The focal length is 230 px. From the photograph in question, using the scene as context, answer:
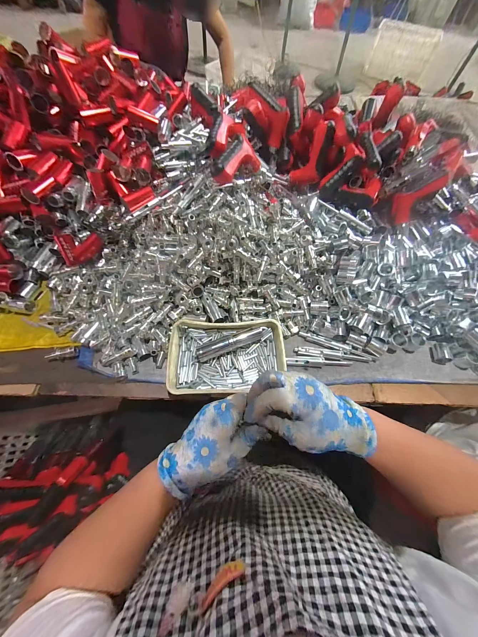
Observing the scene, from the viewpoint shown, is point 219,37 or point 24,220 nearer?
point 24,220

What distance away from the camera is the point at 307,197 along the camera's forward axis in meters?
0.569

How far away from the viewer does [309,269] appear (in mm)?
471

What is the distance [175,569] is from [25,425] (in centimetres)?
81.0

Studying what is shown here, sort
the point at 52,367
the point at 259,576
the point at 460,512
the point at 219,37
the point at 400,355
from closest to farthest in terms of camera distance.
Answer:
the point at 259,576
the point at 460,512
the point at 52,367
the point at 400,355
the point at 219,37

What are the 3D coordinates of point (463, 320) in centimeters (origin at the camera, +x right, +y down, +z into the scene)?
(44.3, 0.3, 45.0)

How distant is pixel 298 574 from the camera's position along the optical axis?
203 mm

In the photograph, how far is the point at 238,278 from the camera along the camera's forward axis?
1.496 feet

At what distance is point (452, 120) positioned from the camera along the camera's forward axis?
0.830 metres

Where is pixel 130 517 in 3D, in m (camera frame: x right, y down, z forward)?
(-0.135, 0.246, 0.281)

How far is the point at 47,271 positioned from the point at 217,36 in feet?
4.554

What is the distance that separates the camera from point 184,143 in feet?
1.665

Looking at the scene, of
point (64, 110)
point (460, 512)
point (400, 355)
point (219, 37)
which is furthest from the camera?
point (219, 37)

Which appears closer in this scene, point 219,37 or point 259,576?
point 259,576

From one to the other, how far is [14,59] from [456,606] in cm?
98.9

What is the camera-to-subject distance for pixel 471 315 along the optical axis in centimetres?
45.8

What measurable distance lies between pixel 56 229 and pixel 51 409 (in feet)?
2.143

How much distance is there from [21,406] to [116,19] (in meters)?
1.534

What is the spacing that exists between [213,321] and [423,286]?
41.9cm

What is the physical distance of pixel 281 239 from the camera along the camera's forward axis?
0.464 metres

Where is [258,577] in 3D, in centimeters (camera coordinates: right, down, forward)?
(1.5, 20.2, 17.7)

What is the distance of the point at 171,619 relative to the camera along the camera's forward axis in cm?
17.2

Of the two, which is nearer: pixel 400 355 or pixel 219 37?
pixel 400 355
